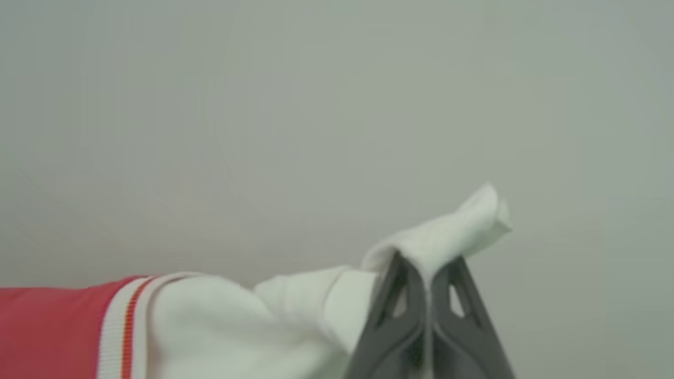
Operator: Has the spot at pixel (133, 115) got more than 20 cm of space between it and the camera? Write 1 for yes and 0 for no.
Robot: 1
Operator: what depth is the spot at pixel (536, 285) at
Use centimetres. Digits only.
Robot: 30.9
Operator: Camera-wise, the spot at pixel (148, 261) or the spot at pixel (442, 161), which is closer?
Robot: spot at pixel (442, 161)
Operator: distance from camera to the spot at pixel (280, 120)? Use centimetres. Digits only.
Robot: 31.8
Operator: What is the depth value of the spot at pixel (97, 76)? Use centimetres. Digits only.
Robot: 33.9
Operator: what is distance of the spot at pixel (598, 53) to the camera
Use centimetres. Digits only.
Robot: 26.1
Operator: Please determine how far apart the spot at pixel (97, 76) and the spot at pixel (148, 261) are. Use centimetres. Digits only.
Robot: 13.3
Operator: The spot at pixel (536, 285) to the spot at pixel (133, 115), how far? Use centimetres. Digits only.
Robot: 30.0
